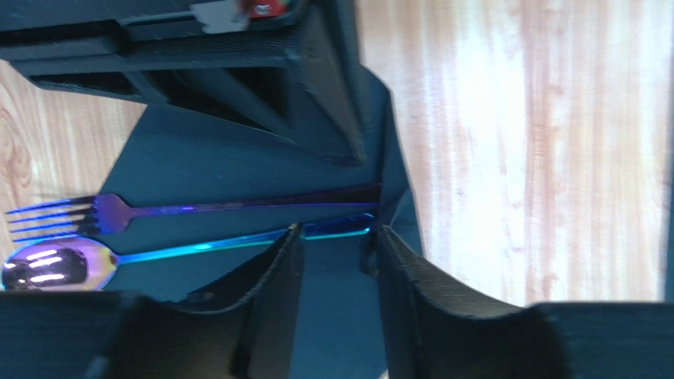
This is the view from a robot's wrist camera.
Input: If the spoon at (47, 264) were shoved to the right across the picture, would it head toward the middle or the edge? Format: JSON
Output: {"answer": "the middle"}
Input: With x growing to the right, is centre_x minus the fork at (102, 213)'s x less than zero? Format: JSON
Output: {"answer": "no"}
